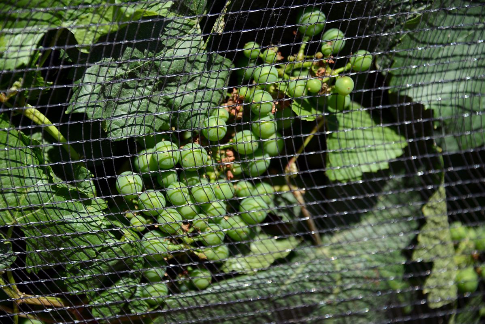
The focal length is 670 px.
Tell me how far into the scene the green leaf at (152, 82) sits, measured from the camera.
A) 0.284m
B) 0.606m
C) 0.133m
A)
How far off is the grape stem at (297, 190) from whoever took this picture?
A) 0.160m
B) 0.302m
B)
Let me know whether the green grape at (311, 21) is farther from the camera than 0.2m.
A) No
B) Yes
B)
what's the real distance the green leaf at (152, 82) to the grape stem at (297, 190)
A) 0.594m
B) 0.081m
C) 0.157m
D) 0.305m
B)
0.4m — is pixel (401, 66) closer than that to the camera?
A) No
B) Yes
B)
